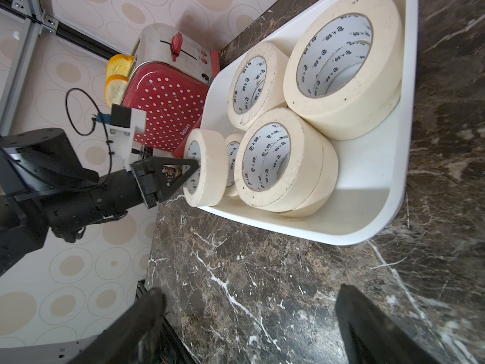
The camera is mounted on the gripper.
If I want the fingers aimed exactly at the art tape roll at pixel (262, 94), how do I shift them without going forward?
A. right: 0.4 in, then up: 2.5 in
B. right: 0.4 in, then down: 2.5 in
A.
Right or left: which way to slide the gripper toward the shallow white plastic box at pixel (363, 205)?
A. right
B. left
A.
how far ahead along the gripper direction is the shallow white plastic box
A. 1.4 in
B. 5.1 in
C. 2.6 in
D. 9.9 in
B.
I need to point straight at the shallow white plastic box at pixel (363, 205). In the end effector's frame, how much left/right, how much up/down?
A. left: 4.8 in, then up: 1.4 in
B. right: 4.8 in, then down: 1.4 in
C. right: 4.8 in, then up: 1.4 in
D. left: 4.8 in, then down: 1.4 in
B.
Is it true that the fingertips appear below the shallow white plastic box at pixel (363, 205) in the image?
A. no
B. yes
B.
